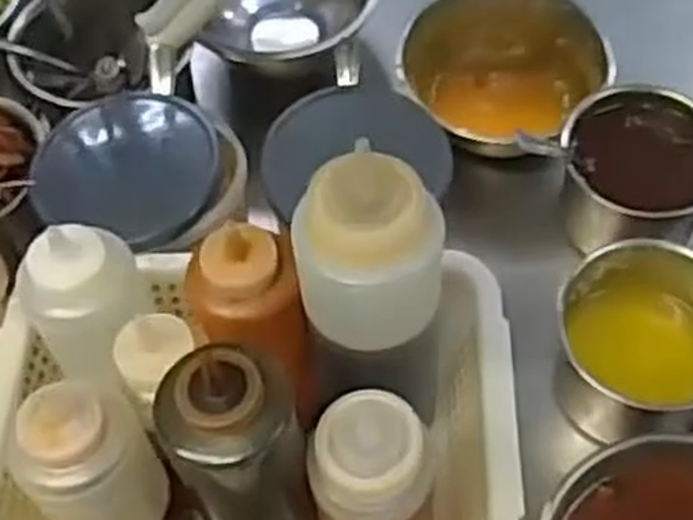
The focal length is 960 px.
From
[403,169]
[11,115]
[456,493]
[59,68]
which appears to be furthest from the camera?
[59,68]

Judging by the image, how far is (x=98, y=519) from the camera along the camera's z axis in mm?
499

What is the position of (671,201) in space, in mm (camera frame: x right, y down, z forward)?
(234, -42, 671)

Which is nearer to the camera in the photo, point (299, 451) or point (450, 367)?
point (299, 451)

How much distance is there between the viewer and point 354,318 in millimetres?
488

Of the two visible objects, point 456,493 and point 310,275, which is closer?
point 310,275

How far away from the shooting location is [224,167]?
68.0 centimetres

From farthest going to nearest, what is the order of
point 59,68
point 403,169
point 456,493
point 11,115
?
1. point 59,68
2. point 11,115
3. point 456,493
4. point 403,169

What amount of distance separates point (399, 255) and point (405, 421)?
89 millimetres

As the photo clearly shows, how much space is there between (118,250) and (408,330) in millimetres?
168

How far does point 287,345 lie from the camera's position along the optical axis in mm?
533

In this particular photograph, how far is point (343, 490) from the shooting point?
0.490m

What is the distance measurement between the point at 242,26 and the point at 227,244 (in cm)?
39.2

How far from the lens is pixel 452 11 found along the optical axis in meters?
0.798

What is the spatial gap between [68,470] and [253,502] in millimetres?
97

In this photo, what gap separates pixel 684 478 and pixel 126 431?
341mm

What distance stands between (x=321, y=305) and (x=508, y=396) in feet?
0.486

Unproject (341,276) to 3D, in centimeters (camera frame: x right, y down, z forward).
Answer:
(-0.2, 0.8, 47.0)

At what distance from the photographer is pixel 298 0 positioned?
2.794 ft

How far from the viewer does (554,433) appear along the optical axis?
66.4cm

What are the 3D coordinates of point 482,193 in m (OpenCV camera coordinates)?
(0.116, -0.057, 0.812)

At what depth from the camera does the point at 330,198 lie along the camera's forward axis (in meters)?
0.459

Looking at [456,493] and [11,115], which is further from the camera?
[11,115]
